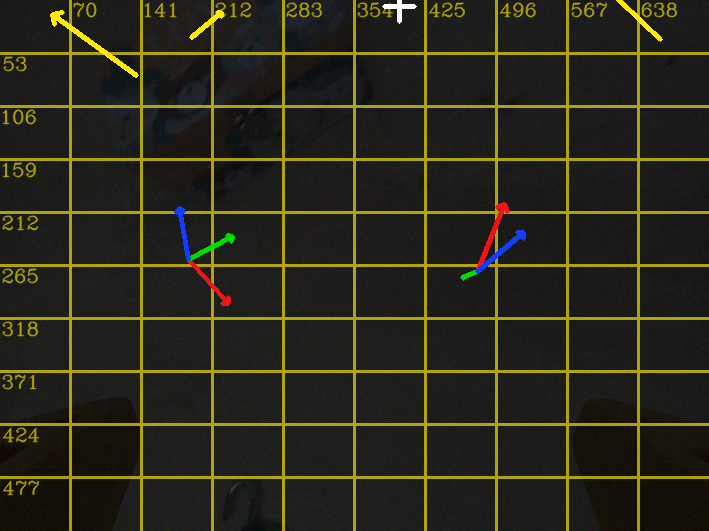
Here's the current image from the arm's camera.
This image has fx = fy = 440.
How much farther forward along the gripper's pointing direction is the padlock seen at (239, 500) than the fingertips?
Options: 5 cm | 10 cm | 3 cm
10 cm
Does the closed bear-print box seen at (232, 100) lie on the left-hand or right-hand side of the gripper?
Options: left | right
left
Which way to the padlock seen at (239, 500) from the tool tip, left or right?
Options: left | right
left
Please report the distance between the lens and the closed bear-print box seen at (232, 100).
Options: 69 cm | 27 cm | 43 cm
27 cm
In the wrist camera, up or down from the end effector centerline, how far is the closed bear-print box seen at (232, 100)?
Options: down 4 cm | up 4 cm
up 4 cm
